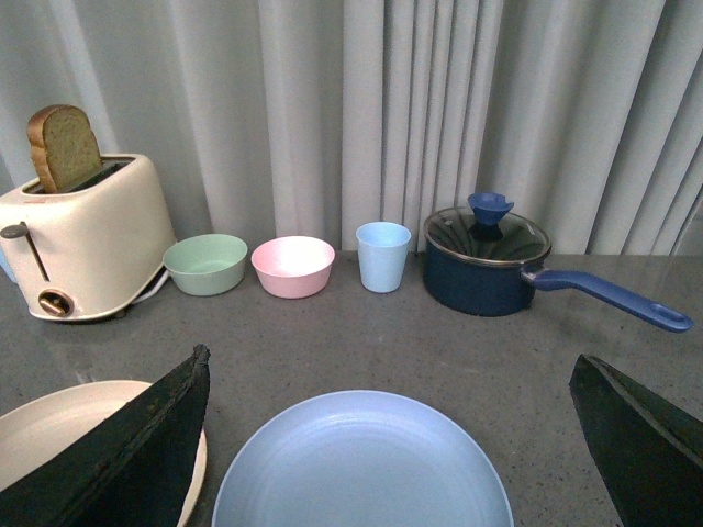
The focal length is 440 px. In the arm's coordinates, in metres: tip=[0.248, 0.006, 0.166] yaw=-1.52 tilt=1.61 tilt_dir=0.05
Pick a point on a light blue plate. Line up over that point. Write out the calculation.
Light blue plate: at (361, 461)
Going straight down, the gripper lands: below the picture
Gap right in the picture ≈ -0.008 m
Gap up in the picture ≈ 0.184 m
Picture right, in the arm's axes = (cos(yaw), sin(yaw)) = (cos(-1.52), sin(-1.52)) = (0.051, -0.999)
Picture up, in the arm's axes = (-sin(yaw), cos(yaw)) = (0.999, 0.051)
Move = gap right * picture right + gap up * picture up = -0.008 * (0.051, -0.999) + 0.184 * (0.999, 0.051) = (0.183, 0.017) m
Goal = tip + move = (0.248, 0.006) + (0.183, 0.017) = (0.431, 0.023) m
Length of the move = sqrt(0.183^2 + 0.017^2) = 0.184 m
Lined up to begin with (within 0.02 m)? 0.184 >= 0.02, so no
